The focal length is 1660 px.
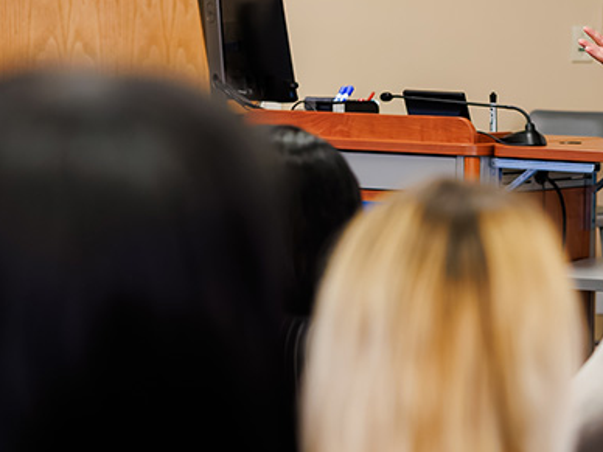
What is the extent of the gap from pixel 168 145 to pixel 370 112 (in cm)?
406

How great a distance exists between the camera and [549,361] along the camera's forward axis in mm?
1061

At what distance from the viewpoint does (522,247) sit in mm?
1108

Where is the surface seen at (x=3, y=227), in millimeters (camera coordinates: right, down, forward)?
(-116, 1, 677)

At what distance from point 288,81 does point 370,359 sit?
3.87 metres

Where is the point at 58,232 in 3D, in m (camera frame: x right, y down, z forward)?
(-0.09, 0.00, 0.67)

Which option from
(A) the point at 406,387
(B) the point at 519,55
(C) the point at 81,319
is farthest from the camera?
(B) the point at 519,55

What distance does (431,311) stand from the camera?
1.06 meters

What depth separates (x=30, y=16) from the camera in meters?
6.19

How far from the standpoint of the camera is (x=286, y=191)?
204 cm

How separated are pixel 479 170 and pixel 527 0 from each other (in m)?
1.72

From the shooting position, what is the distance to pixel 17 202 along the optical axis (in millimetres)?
681

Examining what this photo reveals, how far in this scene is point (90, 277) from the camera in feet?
2.19

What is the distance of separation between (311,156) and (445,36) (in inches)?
153

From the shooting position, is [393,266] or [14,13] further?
[14,13]

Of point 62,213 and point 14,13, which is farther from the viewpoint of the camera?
point 14,13

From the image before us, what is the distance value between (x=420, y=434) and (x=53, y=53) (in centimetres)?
526

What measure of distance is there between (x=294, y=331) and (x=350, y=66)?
414cm

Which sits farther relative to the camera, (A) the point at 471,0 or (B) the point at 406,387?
(A) the point at 471,0

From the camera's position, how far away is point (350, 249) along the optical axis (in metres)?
1.13

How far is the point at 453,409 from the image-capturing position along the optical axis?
1.00 metres

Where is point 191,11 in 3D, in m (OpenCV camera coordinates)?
(-0.39, -0.78, 6.16)

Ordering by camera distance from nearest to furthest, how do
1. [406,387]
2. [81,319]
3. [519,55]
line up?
[81,319] < [406,387] < [519,55]
